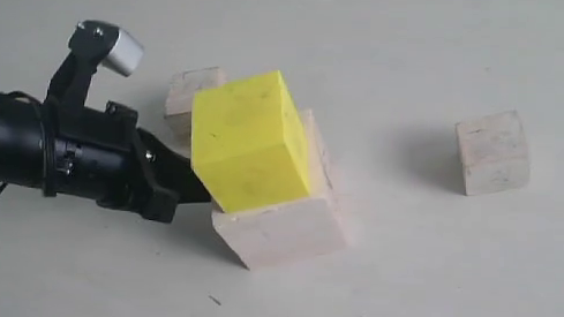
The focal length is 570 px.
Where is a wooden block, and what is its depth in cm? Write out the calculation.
Position in the image: (493, 146)
Endpoints: (488, 117), (500, 191)
Apparent span = √((500 − 488)² + (191 − 117)²) = 75 px
Actual span ≈ 5.3 cm
Depth = focal length × actual span / apparent span = 570 × 5.3 / 75 = 40.3 cm
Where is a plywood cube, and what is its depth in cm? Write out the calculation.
Position in the image: (188, 82)
Endpoints: (171, 127), (205, 68)
Apparent span = √((205 − 171)² + (127 − 68)²) = 68 px
Actual span ≈ 6.2 cm
Depth = focal length × actual span / apparent span = 570 × 6.2 / 68 = 52.0 cm
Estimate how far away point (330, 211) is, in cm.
39.0
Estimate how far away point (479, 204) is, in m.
0.41
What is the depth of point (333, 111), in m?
0.50
